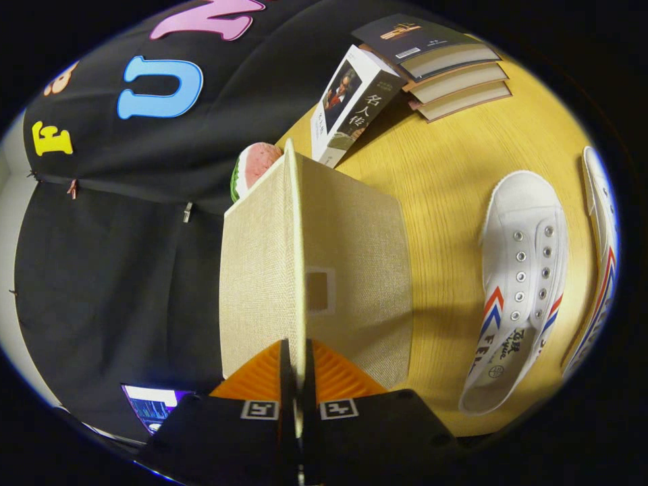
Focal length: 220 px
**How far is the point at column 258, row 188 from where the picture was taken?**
8.8 in

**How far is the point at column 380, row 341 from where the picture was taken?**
7.5 in

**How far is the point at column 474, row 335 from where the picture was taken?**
7.1 in

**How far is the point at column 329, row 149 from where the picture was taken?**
13.7 in

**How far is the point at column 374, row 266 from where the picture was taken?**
8.3 in

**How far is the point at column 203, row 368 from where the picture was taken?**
31.1 in

